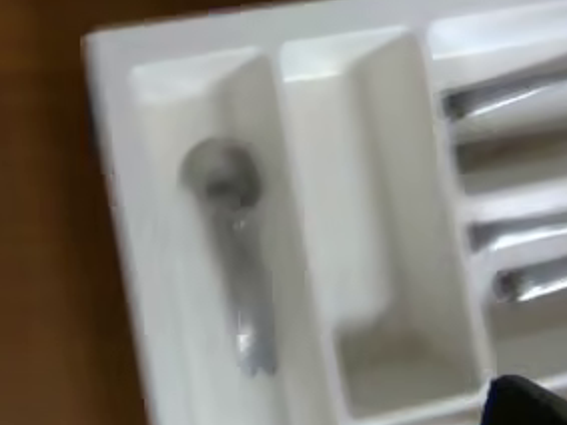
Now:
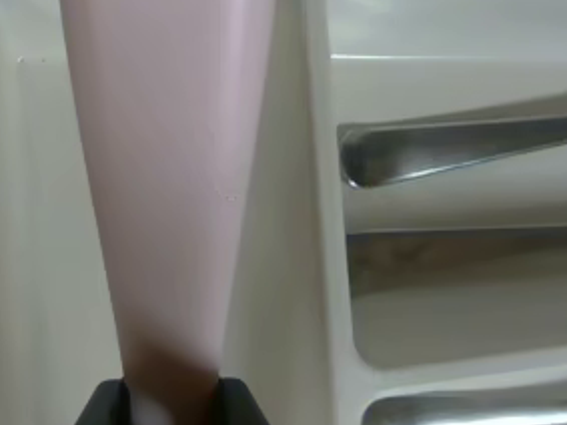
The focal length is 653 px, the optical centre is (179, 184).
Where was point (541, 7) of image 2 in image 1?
[537, 18]
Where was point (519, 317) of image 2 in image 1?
[539, 173]
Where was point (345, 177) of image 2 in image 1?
[444, 116]
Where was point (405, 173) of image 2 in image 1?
[475, 110]
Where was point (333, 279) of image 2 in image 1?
[446, 161]
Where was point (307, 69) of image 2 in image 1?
[424, 71]
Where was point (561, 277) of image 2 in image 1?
[566, 153]
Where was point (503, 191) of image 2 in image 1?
[530, 112]
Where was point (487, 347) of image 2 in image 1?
[521, 186]
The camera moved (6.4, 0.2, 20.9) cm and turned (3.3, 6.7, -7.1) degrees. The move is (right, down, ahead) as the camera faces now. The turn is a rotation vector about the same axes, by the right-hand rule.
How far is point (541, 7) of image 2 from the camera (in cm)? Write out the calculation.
In image 1: (537, 18)
Lens distortion: small
With the camera's turn undone = (537, 18) rotated by (-3.3, -6.7, 7.1) degrees = (454, 103)
Shift in y = 103 - 7 = 96 px
Pixels from centre = 103 - 184 = -81 px
Depth = (focal length * move down - pixels from centre * move ahead) / shift = (653 * 0.2 - (-81) * 20.9) / 96 = (130.6 - (-1692.9)) / 96 = 1823.5 / 96 = 19.0 cm
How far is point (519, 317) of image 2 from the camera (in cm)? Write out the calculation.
In image 1: (539, 173)
Lens distortion: small
With the camera's turn undone = (539, 173) rotated by (-3.3, -6.7, 7.1) degrees = (442, 248)
Shift in x = 442 - 519 = -77 px
Pixels from centre = 442 - 179 = 263 px
Depth = (focal length * move right - pixels from centre * move ahead) / shift = (653 * 6.4 - 263 * 20.9) / (-77) = (4179.2 - 5496.7) / (-77) = -1317.5 / (-77) = 17.1 cm
